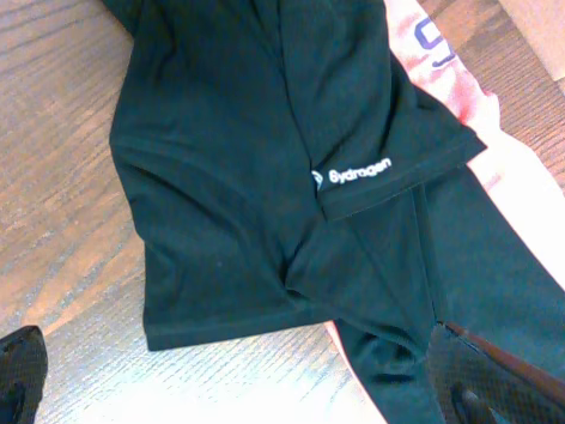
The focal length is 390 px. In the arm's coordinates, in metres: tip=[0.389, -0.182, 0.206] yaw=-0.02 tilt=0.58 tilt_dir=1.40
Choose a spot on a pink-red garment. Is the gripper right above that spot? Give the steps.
Pink-red garment: at (560, 235)
Going straight down, the gripper lands at: (207, 296)
Gap right in the picture ≈ 0.305 m
Gap up in the picture ≈ 0.052 m
Picture right, in the arm's axes = (cos(yaw), sin(yaw)) = (cos(-0.02), sin(-0.02)) = (1.000, -0.020)
Picture up, in the arm's axes = (-sin(yaw), cos(yaw)) = (0.020, 1.000)
Move = gap right × picture right + gap up × picture up = 0.305 × (1.000, -0.020) + 0.052 × (0.020, 1.000) = (0.306, 0.046) m
Goal = tip + move = (0.389, -0.182) + (0.306, 0.046) = (0.695, -0.136) m
Length of the move = √(0.306² + 0.046²) = 0.309 m
Lined up (within 0.02 m)? 0.309 ≥ 0.02, so no
